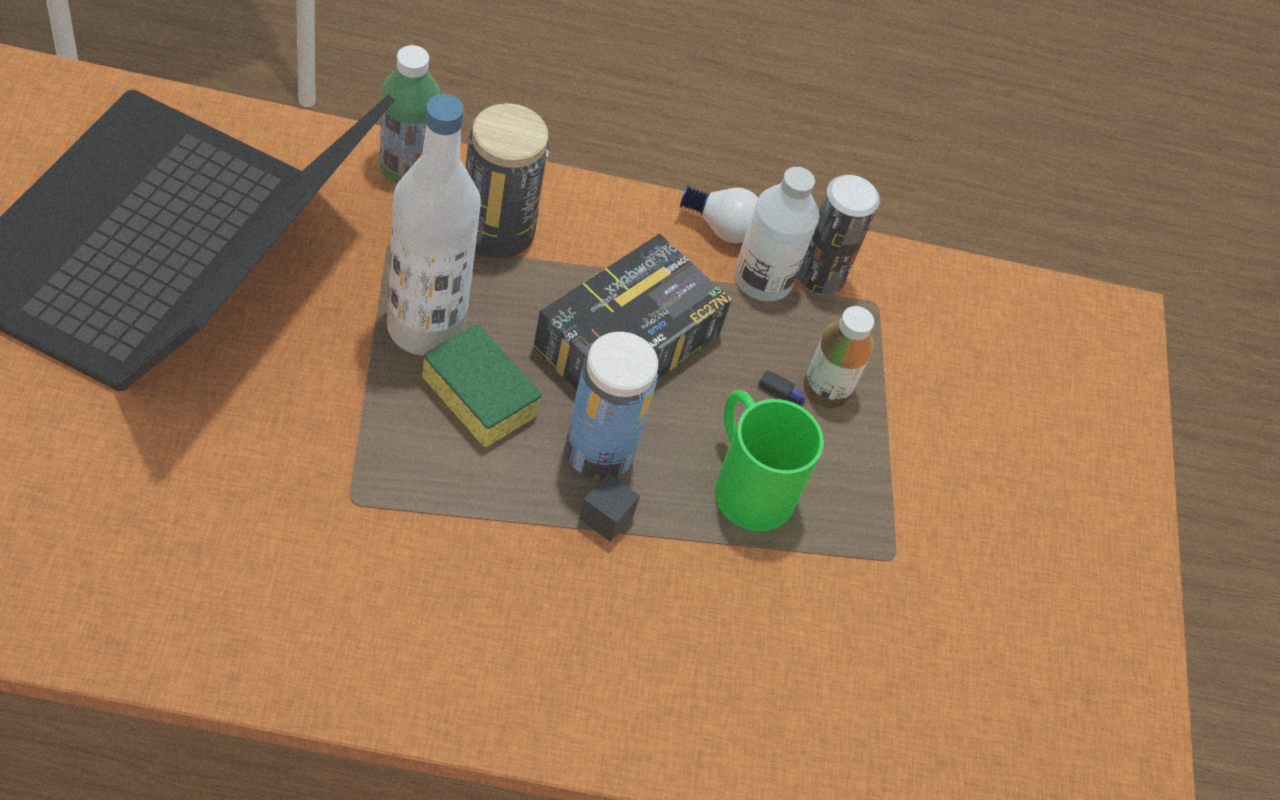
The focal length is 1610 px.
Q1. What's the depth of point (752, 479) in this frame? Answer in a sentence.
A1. That's 1.43 m.

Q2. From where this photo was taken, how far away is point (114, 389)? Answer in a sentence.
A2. It's about 1.47 m away.

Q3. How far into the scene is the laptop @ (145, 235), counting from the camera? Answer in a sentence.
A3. The camera is 1.56 m from the laptop @ (145, 235).

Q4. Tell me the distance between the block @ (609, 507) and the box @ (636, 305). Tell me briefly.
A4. roughly 0.21 m

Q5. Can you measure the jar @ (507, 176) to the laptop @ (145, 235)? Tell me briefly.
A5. Best guess: 0.36 m.

